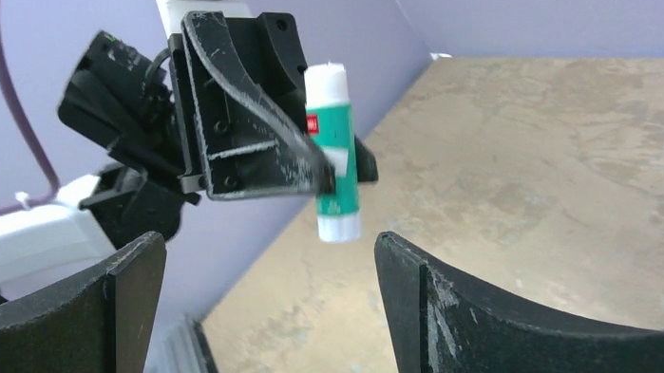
Measure the straight-line distance from the glue stick near (x=330, y=128) to the small white cap near (x=324, y=76). I need it in centimeters. Tell me briefly.
=> That's roughly 2 centimetres.
